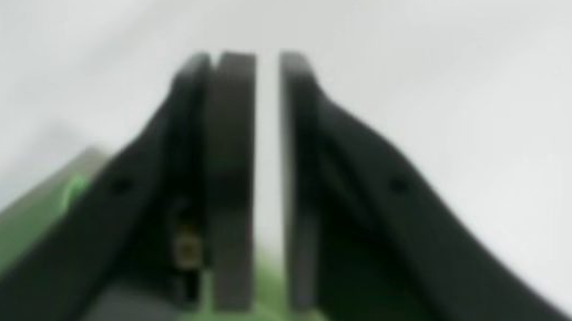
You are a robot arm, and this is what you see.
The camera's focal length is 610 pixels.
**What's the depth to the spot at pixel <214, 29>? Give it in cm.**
24.0 cm.

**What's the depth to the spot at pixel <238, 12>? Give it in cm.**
24.4 cm.

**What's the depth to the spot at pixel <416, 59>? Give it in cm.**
27.3 cm.

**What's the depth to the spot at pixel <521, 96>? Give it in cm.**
29.1 cm.

